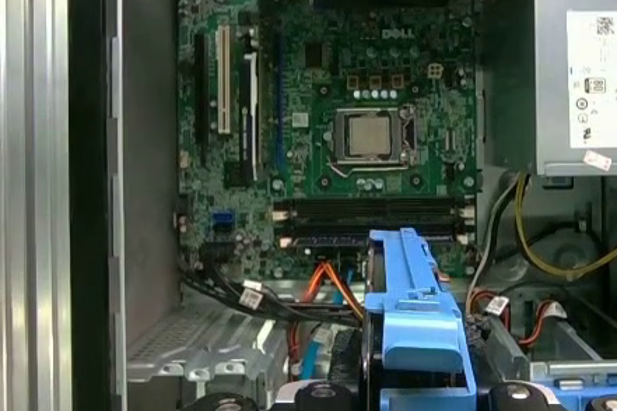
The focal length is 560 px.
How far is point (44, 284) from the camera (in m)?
0.467
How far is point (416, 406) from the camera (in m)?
0.118
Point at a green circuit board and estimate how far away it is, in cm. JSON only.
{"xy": [363, 95], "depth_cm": 44.9}
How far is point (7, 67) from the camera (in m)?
0.468
